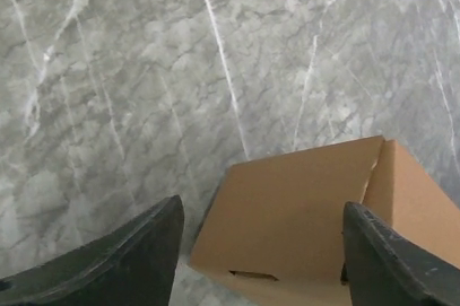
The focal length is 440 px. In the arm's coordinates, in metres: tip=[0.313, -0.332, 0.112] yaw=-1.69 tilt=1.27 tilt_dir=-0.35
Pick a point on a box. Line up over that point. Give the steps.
Box: at (269, 244)
Going straight down, the gripper lands at: (155, 238)
Error right in the image ≈ 0.025 m
Error up in the image ≈ -0.006 m
Image right, in the arm's axes = (cos(yaw), sin(yaw)) = (cos(-1.69), sin(-1.69)) = (-0.119, -0.993)
Image up, in the arm's axes = (-sin(yaw), cos(yaw)) = (0.993, -0.119)
Move = error right × image right + error up × image up = 0.025 × (-0.119, -0.993) + (-0.006) × (0.993, -0.119) = (-0.009, -0.024) m
Target = tip + move = (0.313, -0.332) + (-0.009, -0.024) = (0.304, -0.356) m
Length of the move = √((-0.009)² + (-0.024)²) = 0.026 m
Already lined up (within 0.02 m)? 0.026 ≥ 0.02, so no
